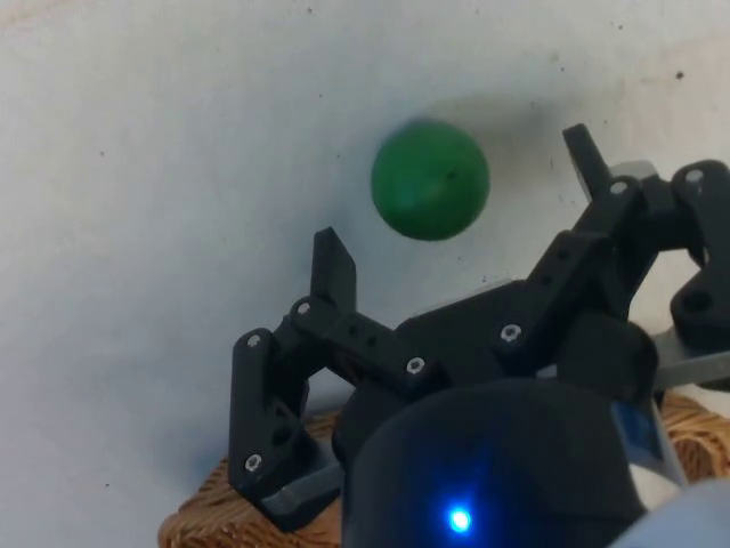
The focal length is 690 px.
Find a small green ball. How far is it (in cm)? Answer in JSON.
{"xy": [429, 180], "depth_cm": 23.8}
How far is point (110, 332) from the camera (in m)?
0.351
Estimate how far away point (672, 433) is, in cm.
28.8
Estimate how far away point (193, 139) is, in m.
0.271
